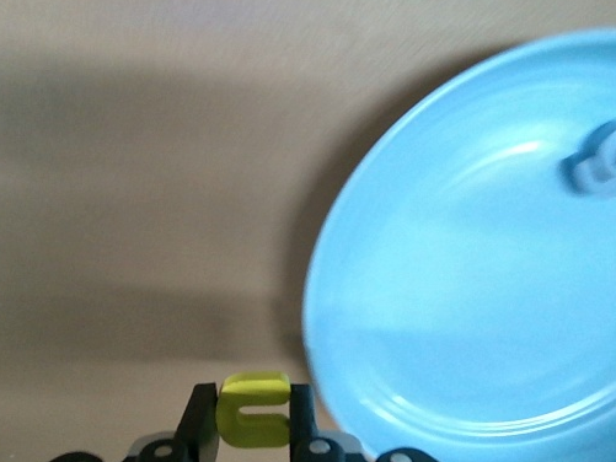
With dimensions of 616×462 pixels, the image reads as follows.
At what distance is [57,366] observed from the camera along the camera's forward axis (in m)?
0.203

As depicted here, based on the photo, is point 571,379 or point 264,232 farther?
point 571,379

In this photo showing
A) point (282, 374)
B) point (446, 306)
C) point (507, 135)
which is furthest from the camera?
point (446, 306)

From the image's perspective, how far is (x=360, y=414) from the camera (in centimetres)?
20.7

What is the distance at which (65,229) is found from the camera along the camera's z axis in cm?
18.3

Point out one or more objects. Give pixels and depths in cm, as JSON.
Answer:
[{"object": "yellow letter", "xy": [252, 431], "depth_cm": 14.2}]

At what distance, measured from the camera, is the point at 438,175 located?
18.7 centimetres

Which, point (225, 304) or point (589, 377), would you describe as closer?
point (225, 304)

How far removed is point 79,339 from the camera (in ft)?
0.655

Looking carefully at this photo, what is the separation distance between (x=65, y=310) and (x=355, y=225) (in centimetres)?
12.6

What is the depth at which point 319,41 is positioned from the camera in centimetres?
17.1

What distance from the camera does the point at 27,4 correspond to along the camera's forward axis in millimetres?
156

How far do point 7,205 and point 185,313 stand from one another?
8.1 centimetres

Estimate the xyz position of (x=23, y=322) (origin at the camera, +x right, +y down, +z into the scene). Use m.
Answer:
(-0.120, 0.039, 0.194)

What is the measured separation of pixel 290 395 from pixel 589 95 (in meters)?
0.153

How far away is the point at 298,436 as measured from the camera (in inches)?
4.90

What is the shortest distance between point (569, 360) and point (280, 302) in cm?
13.7

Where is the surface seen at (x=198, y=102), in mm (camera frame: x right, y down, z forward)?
(-40, -47, 173)
